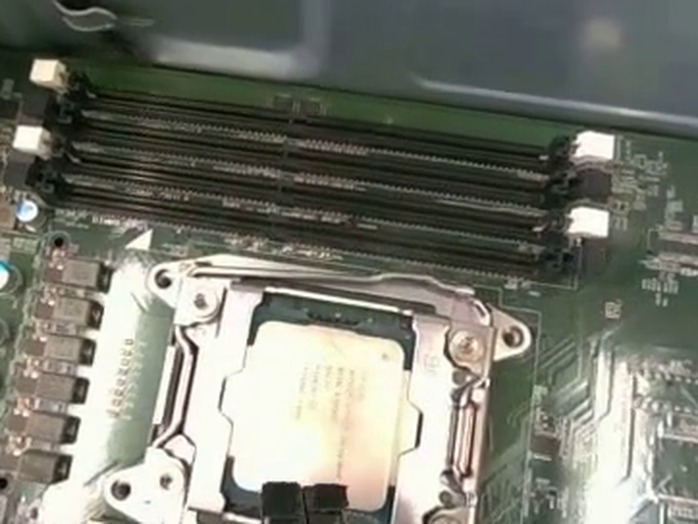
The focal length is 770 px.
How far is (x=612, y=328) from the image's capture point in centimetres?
21.1

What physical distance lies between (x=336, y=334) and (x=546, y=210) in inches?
2.59

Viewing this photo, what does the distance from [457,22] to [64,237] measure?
0.119 m

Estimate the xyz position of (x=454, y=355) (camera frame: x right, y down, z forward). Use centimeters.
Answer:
(2.6, 2.3, 20.1)

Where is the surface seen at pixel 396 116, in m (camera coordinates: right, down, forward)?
(0.013, -0.041, 0.218)

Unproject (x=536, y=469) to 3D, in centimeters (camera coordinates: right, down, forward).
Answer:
(4.7, 5.2, 20.2)

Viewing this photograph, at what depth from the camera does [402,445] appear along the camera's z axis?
195mm

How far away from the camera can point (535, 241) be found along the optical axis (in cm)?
21.1

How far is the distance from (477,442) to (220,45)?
5.02 inches

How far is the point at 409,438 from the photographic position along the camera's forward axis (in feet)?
0.641

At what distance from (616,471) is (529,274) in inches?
2.10

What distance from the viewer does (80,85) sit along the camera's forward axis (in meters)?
0.205

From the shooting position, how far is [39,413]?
19.1cm

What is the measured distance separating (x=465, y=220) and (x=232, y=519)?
0.323 feet

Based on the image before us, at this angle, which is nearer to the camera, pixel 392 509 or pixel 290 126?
pixel 392 509

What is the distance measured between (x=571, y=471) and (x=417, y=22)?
0.118m

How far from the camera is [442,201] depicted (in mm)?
213

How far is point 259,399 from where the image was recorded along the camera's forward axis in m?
0.194

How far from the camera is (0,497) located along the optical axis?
193mm

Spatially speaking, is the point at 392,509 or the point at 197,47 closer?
the point at 392,509
